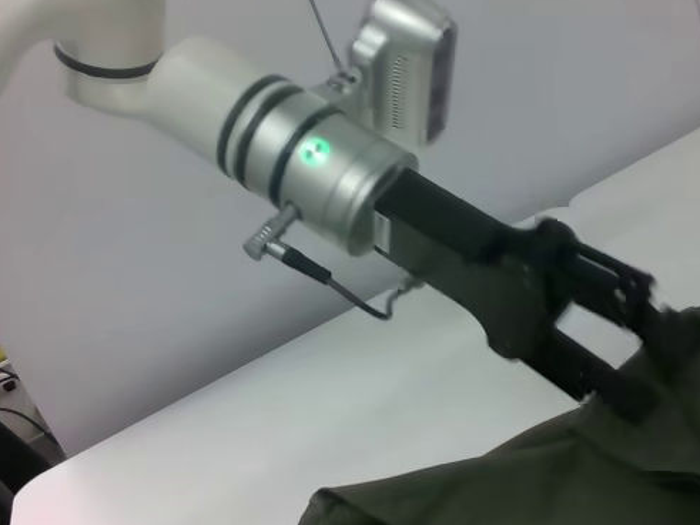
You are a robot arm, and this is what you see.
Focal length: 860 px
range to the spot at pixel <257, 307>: 88.9 cm
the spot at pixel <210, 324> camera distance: 87.8 cm
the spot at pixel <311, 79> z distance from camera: 83.6 cm
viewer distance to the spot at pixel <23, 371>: 83.9 cm
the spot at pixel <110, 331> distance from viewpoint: 85.0 cm
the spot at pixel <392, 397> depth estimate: 66.9 cm
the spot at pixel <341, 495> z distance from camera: 48.8 cm
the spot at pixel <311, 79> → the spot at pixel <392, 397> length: 33.5 cm
